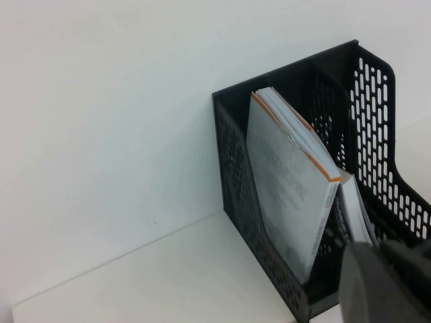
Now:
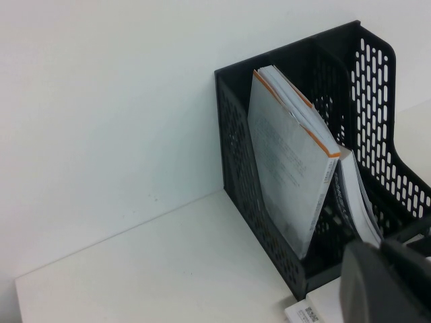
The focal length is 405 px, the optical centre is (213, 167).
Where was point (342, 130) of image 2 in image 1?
[342, 149]
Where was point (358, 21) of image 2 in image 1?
[356, 41]
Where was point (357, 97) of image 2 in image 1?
[356, 116]
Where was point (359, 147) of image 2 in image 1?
[360, 166]
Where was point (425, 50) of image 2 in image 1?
[425, 67]
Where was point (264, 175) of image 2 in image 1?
[264, 197]
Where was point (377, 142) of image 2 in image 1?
[378, 161]
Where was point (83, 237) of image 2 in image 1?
[81, 262]
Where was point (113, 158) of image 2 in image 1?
[110, 182]
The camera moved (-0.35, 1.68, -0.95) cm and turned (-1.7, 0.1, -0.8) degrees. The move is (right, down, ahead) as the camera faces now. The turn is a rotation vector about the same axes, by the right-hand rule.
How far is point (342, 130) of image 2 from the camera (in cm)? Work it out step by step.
Match in image 1: (342, 149)
Lens distortion: small
With the camera's turn undone = (342, 149) rotated by (1.7, -0.1, 0.8) degrees = (342, 139)
Shift in y = 139 - 130 = 9 px, too small to triangulate
Estimated depth ~ 66.8 cm
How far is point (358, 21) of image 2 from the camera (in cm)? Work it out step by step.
Match in image 1: (356, 41)
Lens distortion: small
With the camera's turn undone = (356, 41) rotated by (1.7, -0.1, 0.8) degrees = (358, 30)
Shift in y = 30 - 21 = 9 px, too small to triangulate
Estimated depth ~ 64.7 cm
